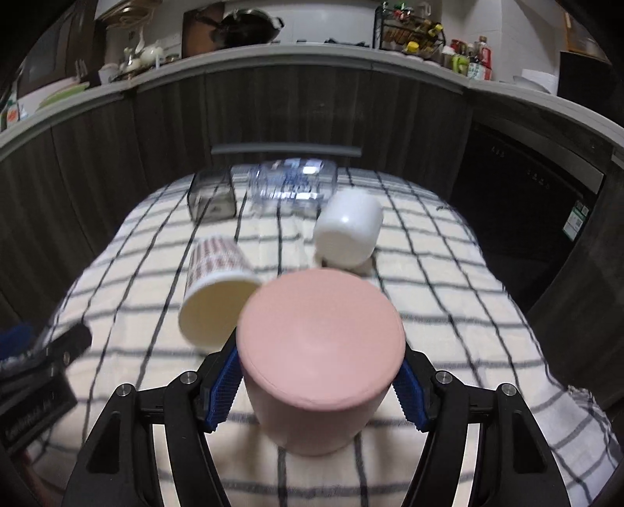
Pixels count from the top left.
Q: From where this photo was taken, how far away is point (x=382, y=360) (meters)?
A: 0.072 meters, roughly.
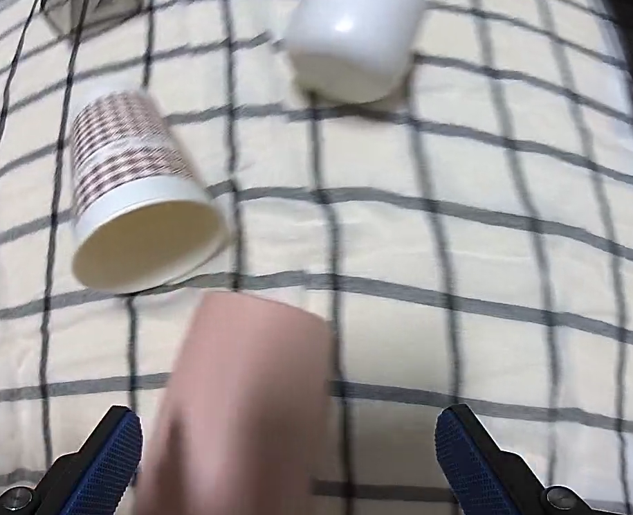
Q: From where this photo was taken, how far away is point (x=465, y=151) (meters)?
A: 0.225 meters, roughly.
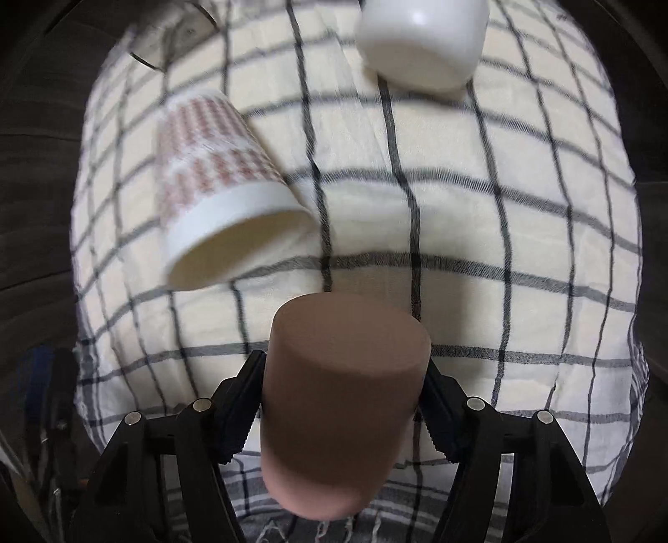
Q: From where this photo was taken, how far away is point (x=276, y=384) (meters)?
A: 0.077 meters, roughly.
